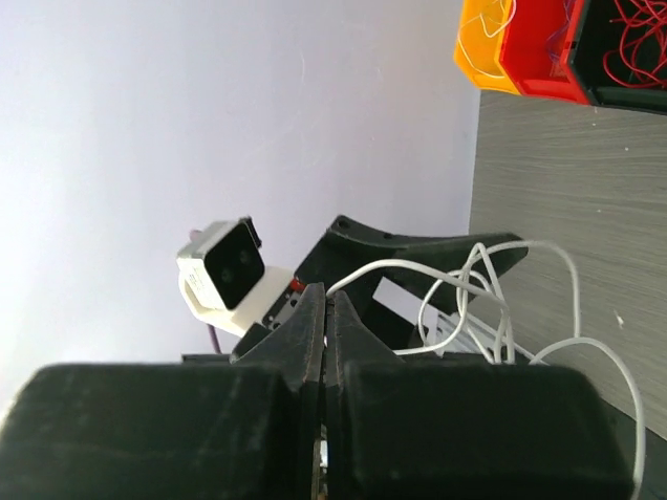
Q: Who's closer to the camera, point (258, 116) or point (223, 305)? Return JSON.
A: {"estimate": "point (223, 305)"}
Q: 4 centimeters: is point (286, 340) farther than that from the camera? Return JSON.
A: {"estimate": true}
Q: Which is further off, point (220, 160) or point (210, 296)? Return JSON.
A: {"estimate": "point (220, 160)"}
Q: How far away from the viewer does point (60, 153) sit? I need it in cm. Return JSON.
A: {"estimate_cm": 62.3}
Q: distance camera point (467, 94)
I need it in cm. Return JSON.
A: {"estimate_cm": 74.9}
